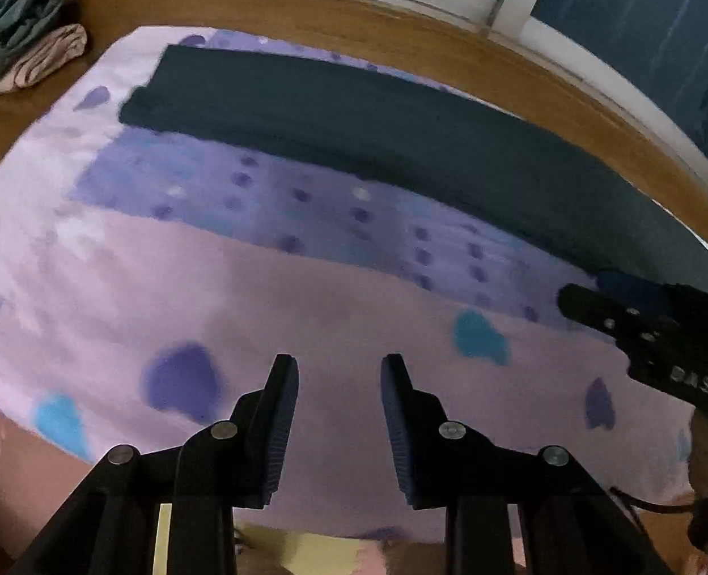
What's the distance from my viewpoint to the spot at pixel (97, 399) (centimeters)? 12.9 centimeters
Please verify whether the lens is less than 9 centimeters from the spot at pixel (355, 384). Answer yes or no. no
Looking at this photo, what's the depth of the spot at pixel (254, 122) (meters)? 0.243 meters
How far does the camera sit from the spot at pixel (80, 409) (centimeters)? 12.4 centimeters
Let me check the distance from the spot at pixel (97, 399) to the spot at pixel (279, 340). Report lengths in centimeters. 10.0 centimeters
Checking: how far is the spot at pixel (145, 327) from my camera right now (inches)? 6.0 inches
